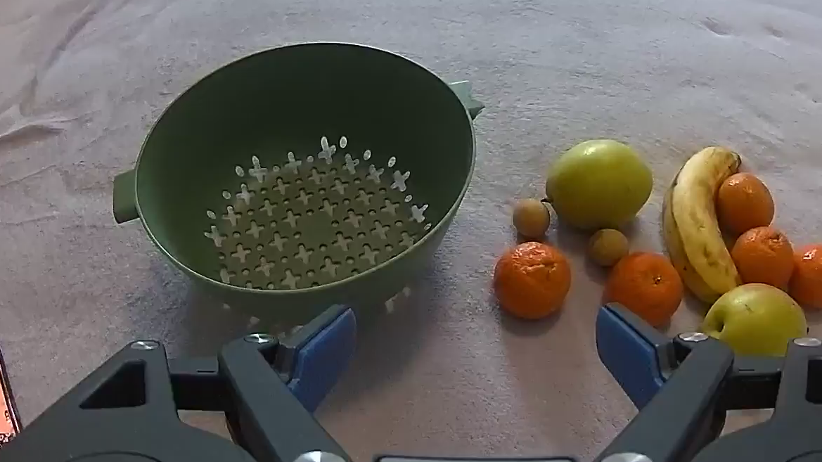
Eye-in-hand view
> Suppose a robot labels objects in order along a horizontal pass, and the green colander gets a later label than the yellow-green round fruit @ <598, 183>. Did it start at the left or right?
right
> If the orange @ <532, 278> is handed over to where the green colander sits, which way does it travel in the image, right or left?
left
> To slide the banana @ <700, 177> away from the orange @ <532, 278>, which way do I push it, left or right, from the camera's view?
right
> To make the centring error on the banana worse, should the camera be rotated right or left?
left
